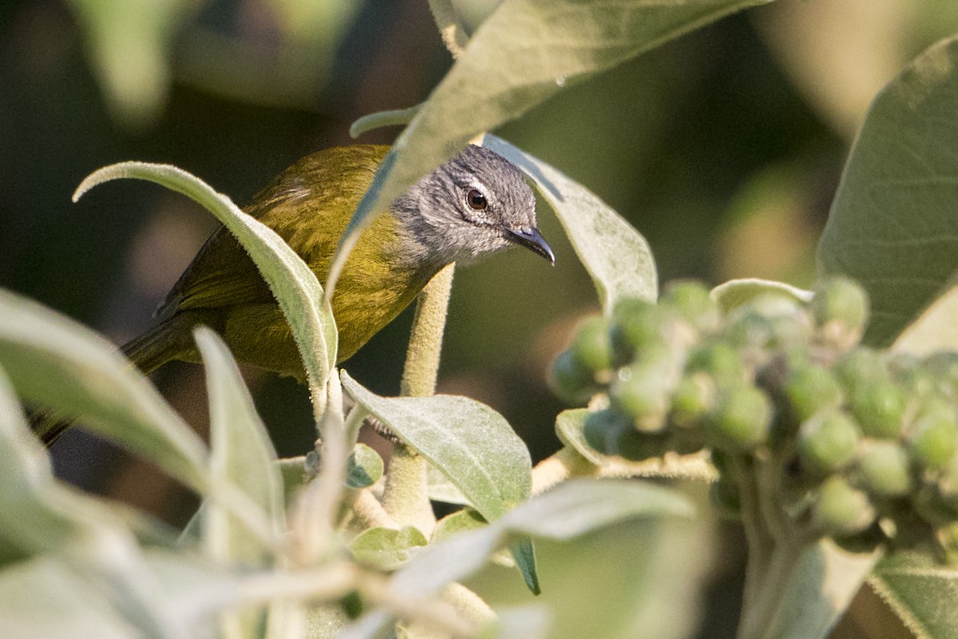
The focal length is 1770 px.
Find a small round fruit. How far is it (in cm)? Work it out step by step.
Pixel: (827, 442)
Endpoints: (805, 470), (847, 416)
Size in pixels = √((847 − 805)² + (470 − 416)²) = 68 px
Real size ≈ 1.4 cm
Distance from the camera = focal length × real size ÷ size in pixels = 1770 × 1.4 ÷ 68 = 36.4 cm
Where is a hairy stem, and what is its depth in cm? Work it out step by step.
Pixel: (418, 383)
Endpoints: (403, 523), (444, 268)
Size in pixels = √((444 − 403)² + (523 − 268)²) = 258 px
Real size ≈ 7.5 cm
Distance from the camera = focal length × real size ÷ size in pixels = 1770 × 7.5 ÷ 258 = 51.5 cm
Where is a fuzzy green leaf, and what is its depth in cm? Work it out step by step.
Pixel: (542, 522)
Endpoints: (396, 577), (677, 494)
Size in pixels = √((677 − 396)² + (577 − 494)²) = 293 px
Real size ≈ 6.0 cm
Distance from the camera = focal length × real size ÷ size in pixels = 1770 × 6.0 ÷ 293 = 36.2 cm
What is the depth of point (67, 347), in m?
0.347
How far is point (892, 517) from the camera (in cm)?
37.0
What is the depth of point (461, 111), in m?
0.396
